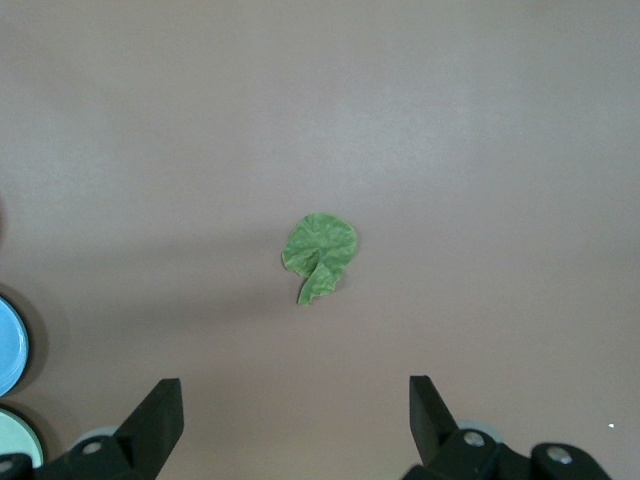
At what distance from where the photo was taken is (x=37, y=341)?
0.613 metres

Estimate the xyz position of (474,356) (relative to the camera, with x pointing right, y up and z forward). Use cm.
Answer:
(24.6, -18.6, 62.3)

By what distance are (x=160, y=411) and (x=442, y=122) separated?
0.548m

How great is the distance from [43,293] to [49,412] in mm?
203

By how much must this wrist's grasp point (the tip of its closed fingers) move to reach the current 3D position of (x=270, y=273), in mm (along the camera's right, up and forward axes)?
(-69, 10, 436)

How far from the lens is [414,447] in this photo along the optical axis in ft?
2.117

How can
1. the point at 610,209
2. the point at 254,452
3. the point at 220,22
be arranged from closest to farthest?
the point at 220,22 < the point at 610,209 < the point at 254,452

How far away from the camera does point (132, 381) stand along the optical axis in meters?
0.624

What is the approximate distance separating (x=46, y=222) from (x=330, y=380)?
505 millimetres

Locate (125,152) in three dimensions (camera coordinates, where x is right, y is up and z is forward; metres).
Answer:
(-0.292, 0.132, 0.571)

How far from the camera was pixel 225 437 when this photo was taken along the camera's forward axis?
640 mm

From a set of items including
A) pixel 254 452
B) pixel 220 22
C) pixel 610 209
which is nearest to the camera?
pixel 220 22

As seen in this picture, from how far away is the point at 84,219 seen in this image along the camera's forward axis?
585mm

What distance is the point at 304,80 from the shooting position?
558 mm

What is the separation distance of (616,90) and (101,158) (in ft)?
2.516

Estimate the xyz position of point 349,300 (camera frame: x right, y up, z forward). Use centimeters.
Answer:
(4.3, -9.2, 60.7)

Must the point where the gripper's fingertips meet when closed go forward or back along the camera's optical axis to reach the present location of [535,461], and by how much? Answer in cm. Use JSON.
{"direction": "back", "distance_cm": 6.8}

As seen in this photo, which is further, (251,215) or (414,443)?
(414,443)

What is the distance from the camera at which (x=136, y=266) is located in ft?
1.958

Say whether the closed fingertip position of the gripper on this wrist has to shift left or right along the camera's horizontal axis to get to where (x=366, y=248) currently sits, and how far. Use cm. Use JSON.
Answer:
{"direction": "right", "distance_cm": 7.9}

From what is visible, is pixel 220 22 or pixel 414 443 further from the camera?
pixel 414 443

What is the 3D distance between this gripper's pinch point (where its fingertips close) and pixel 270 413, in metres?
0.526

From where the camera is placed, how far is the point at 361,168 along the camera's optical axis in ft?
1.895

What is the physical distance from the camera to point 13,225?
0.586 meters

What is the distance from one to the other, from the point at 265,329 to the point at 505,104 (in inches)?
19.59

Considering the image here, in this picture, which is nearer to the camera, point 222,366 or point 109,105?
point 109,105

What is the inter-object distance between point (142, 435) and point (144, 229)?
525 millimetres
